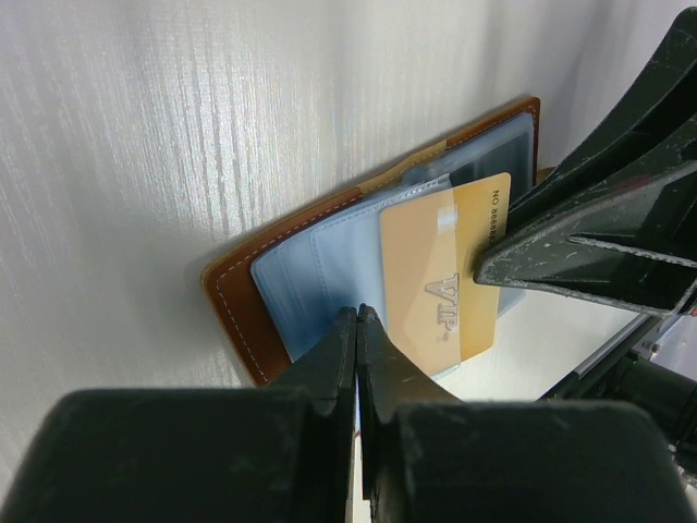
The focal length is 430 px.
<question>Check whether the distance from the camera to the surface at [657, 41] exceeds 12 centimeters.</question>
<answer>Yes.</answer>
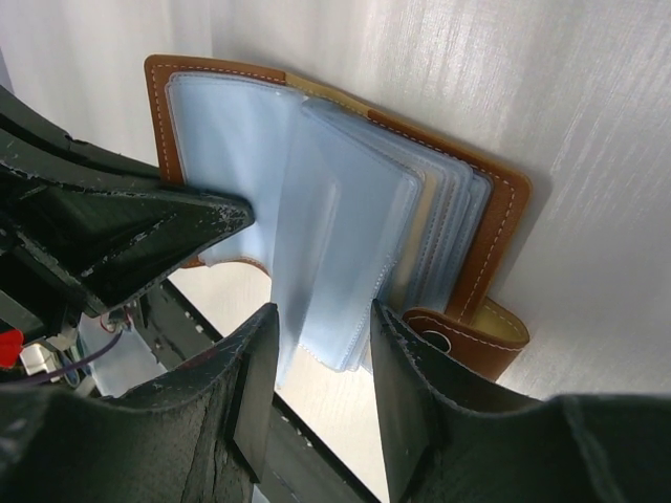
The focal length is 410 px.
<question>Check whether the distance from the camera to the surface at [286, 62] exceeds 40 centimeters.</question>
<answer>No.</answer>
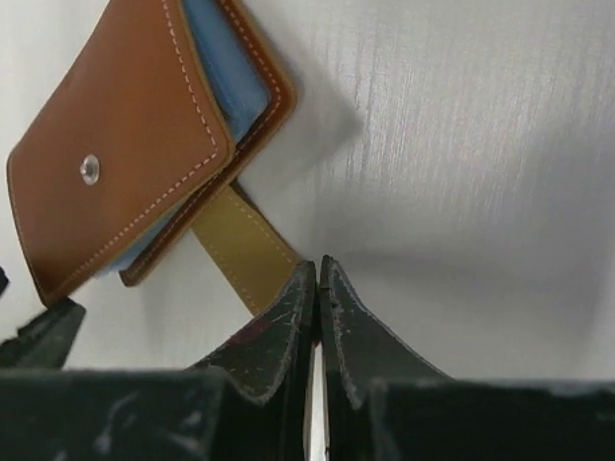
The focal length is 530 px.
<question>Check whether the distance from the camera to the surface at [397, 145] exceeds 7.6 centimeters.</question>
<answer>Yes.</answer>
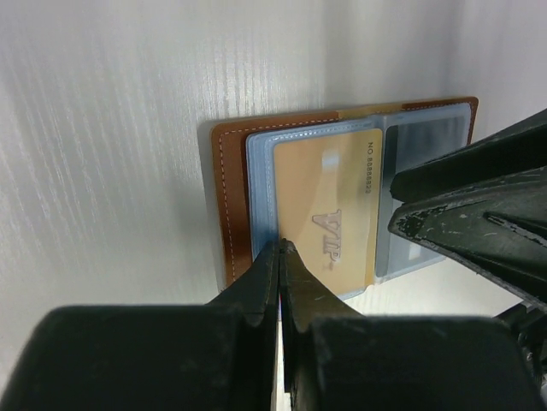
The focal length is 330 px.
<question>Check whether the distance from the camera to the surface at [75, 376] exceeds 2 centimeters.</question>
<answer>Yes.</answer>
